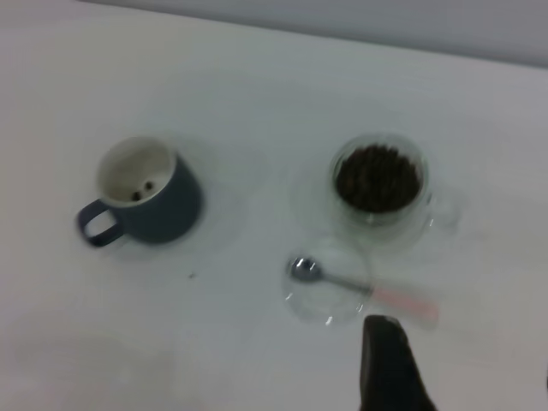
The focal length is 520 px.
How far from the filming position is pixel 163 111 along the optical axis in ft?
2.075

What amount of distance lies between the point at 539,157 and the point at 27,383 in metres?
0.552

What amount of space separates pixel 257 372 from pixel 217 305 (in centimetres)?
7.6

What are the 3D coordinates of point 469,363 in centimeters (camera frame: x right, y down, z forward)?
(17.3, 13.2, 45.5)

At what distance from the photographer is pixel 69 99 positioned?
0.665m

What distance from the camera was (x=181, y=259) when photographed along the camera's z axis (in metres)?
0.540

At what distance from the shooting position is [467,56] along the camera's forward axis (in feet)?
2.055

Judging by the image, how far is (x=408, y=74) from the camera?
0.603m

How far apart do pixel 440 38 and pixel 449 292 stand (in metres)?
0.311

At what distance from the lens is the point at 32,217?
59.2 centimetres

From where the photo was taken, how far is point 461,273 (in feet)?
1.608

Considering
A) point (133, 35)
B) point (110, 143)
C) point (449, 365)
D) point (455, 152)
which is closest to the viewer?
point (449, 365)

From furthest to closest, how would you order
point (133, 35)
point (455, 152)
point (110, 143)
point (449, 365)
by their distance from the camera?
point (133, 35)
point (110, 143)
point (455, 152)
point (449, 365)

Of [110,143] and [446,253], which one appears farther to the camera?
[110,143]

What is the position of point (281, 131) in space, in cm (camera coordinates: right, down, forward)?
(1.3, -9.1, 59.3)

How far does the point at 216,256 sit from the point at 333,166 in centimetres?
15.2

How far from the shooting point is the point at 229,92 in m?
0.631

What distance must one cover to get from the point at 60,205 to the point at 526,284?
0.488 metres

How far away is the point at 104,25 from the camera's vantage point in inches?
28.26

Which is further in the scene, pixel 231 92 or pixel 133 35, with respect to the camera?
pixel 133 35

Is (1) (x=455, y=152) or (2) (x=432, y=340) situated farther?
(1) (x=455, y=152)

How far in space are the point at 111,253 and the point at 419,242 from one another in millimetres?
318

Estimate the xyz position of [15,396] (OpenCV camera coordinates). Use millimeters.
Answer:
(-242, 177, 501)
